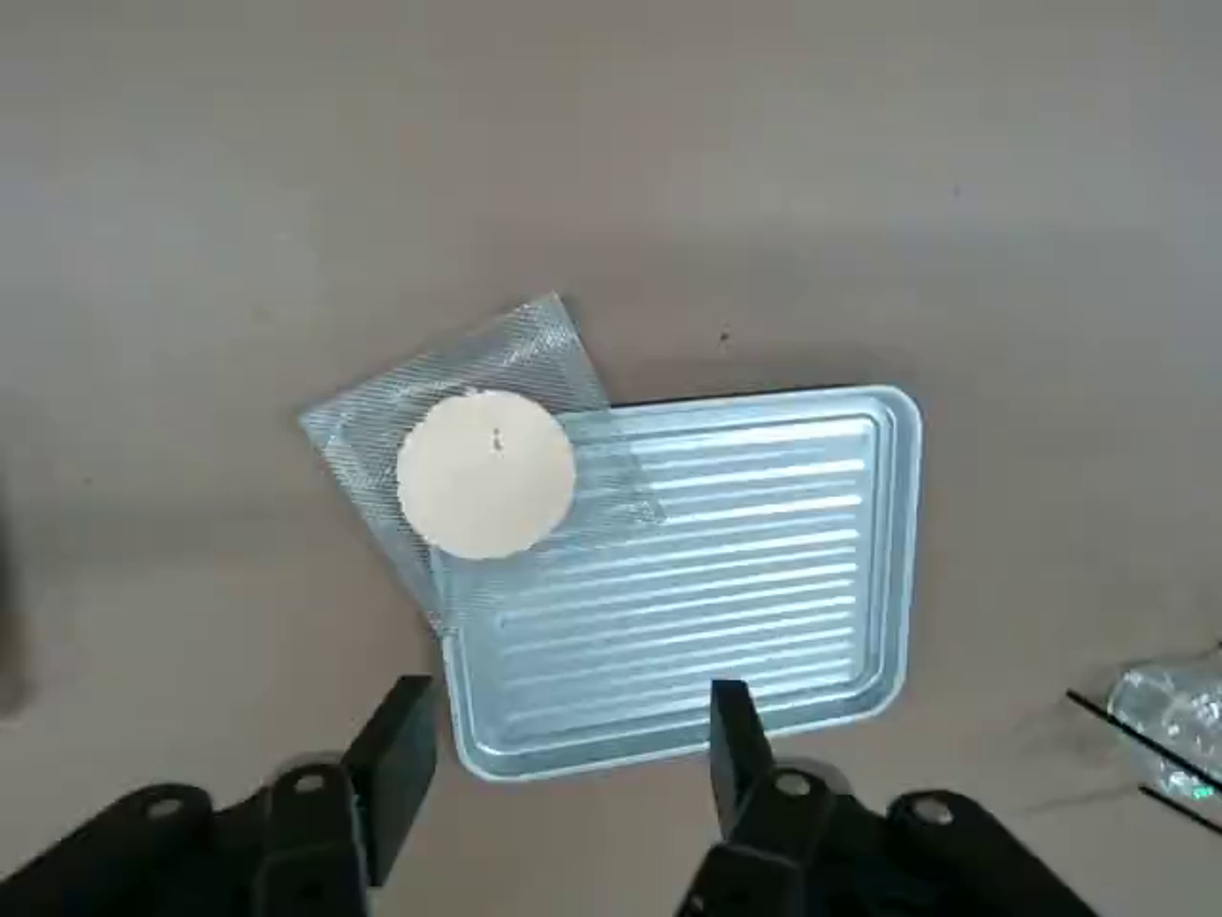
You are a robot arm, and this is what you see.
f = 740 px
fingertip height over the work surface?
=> 8.7 inches
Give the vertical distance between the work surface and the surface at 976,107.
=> 0.0 inches
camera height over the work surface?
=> 14.0 inches
